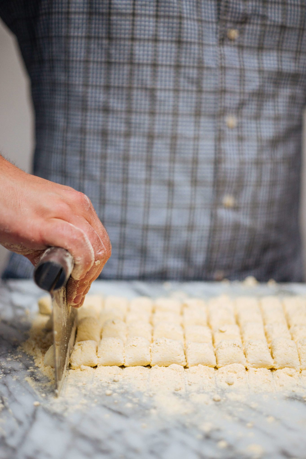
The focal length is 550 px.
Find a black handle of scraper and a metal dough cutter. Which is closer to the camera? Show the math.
Black handle of scraper: pixel (53, 269), depth ≈ 38.9 cm
Metal dough cutter: pixel (61, 311), depth ≈ 43.4 cm
Depths: 38.9 < 43.4
Answer: black handle of scraper
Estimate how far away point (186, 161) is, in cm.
60.6
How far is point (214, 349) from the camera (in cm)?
47.6
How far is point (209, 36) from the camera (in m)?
0.58
